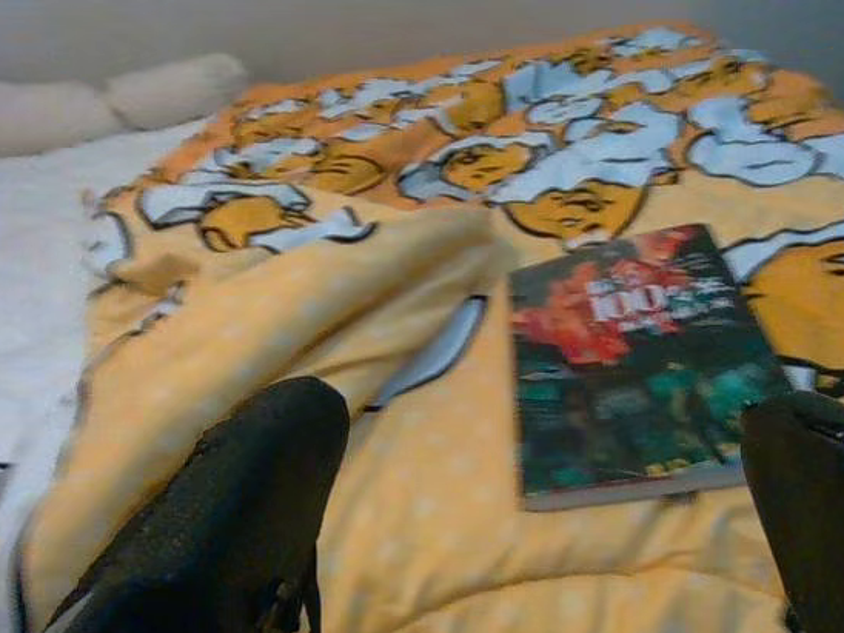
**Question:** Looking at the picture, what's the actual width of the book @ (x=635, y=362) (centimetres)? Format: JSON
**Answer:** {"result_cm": 14.0}

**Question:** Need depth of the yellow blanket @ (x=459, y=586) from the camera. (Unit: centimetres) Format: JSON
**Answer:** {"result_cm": 29.6}

